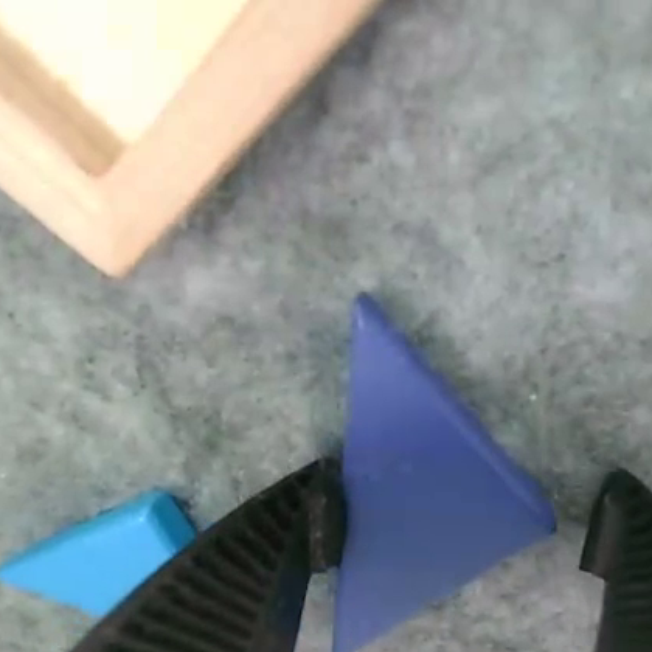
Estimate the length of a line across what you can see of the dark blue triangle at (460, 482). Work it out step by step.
True span ≈ 3.4 cm
Endpoints: (343, 477), (541, 487)
Span in pixels = √((541 - 343)² + (487 - 477)²) = 198 px
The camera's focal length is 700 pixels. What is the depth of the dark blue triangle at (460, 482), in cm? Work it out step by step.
Distance from the camera = focal length · true span / span in pixels = 700 · 3.4 / 198 = 12.0 cm
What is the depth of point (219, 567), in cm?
9.7
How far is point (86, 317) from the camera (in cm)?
10.9
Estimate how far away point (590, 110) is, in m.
0.095
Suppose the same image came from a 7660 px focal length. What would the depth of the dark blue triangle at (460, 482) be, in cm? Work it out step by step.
Distance from the camera = focal length · true span / span in pixels = 7660 · 3.4 / 198 = 131.5 cm
